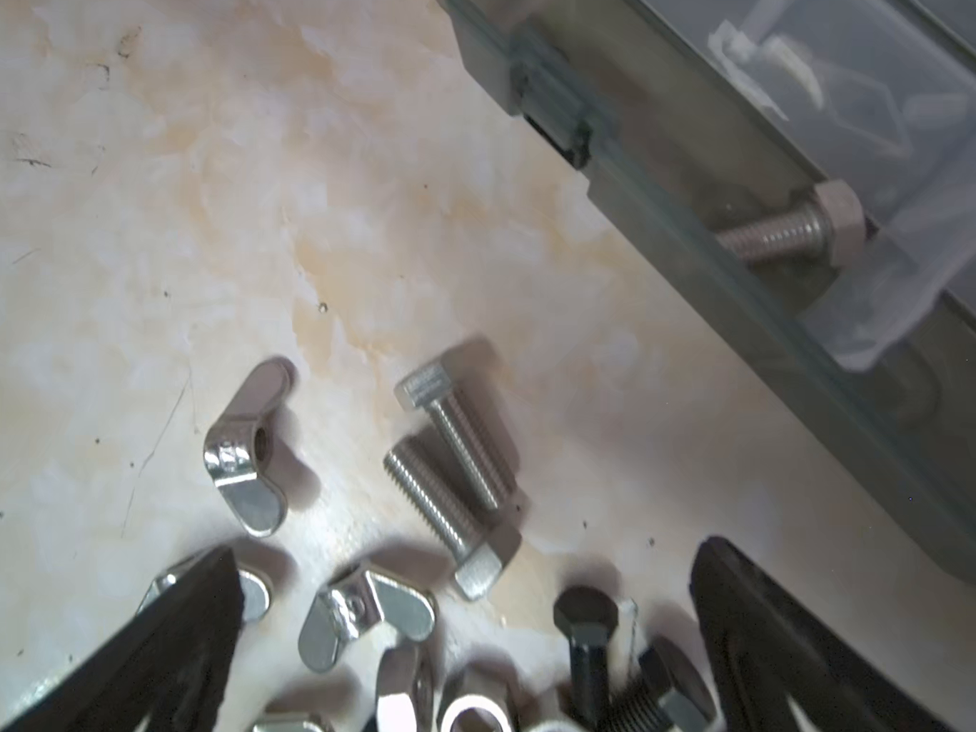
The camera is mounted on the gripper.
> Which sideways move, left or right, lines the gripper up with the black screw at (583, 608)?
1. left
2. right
2
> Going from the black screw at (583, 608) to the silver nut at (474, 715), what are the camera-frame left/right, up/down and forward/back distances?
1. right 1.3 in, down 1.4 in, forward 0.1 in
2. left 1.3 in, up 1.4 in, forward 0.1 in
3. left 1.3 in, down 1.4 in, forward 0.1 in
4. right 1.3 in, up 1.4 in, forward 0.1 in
3
